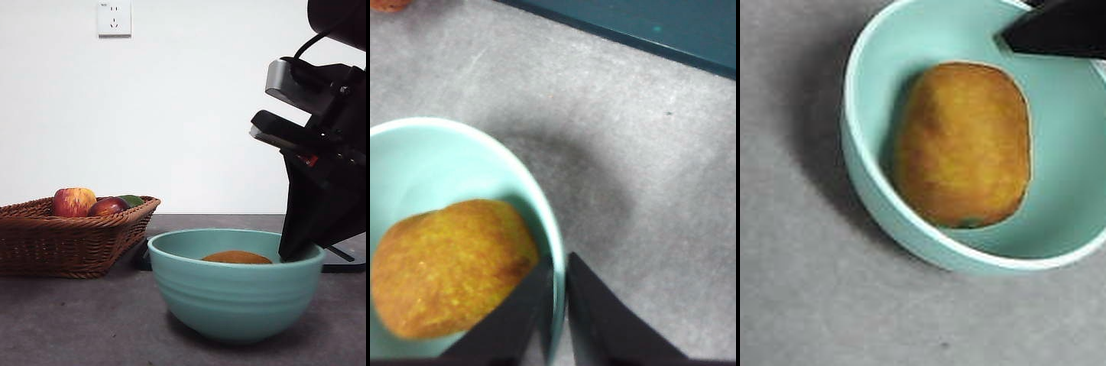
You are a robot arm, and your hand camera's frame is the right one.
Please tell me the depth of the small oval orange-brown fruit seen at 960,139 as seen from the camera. 32.5 cm
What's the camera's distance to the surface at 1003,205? 33.3 cm
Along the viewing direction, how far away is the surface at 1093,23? 33.4 cm
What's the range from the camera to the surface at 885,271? 34.6 cm
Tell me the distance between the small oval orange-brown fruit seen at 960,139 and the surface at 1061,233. 5.7 cm
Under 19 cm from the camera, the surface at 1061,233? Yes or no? no
